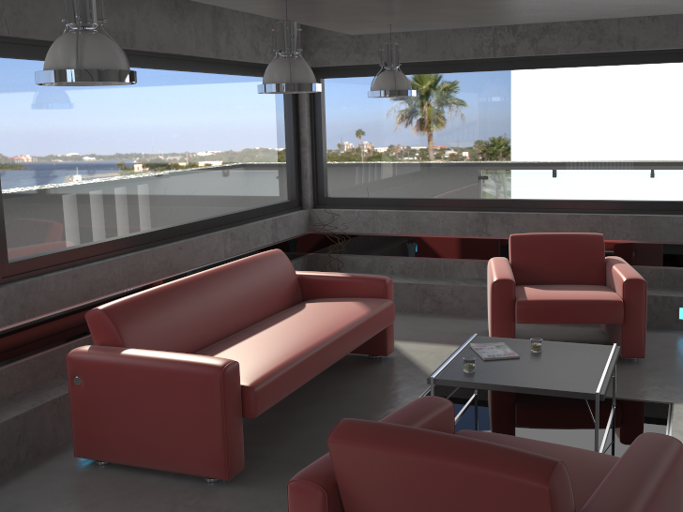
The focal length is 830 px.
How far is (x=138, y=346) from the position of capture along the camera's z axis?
4.90 meters

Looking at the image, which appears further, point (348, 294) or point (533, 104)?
point (533, 104)

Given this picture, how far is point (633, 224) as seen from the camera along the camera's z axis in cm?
761

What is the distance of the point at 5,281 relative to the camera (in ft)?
17.1

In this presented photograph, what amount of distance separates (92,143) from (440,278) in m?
3.78

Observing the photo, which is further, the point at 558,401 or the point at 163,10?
the point at 163,10

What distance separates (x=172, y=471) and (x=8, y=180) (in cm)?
214

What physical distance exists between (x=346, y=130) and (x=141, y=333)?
4426 millimetres

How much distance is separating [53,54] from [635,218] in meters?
5.80

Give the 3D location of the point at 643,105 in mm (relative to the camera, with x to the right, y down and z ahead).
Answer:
(2794, -1395, 7594)

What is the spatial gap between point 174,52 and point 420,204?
310 centimetres

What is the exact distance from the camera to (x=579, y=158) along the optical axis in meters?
7.90

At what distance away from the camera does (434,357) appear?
6670 millimetres

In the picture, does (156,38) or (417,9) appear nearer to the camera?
(417,9)

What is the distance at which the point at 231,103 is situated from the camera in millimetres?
7675

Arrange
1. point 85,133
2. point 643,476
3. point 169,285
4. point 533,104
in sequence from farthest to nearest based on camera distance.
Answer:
point 533,104, point 85,133, point 169,285, point 643,476

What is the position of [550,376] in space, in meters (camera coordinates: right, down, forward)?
(1.20, 0.69, 4.74)

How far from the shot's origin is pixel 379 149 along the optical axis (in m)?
8.69

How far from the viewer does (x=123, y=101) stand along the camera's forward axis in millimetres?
6273

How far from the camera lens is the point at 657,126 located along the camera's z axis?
757cm

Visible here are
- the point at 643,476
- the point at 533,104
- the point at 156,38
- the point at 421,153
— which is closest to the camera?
the point at 643,476

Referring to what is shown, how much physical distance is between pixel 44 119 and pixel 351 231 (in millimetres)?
3875

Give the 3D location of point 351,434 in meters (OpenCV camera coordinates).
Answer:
(0.03, 0.60, 2.82)
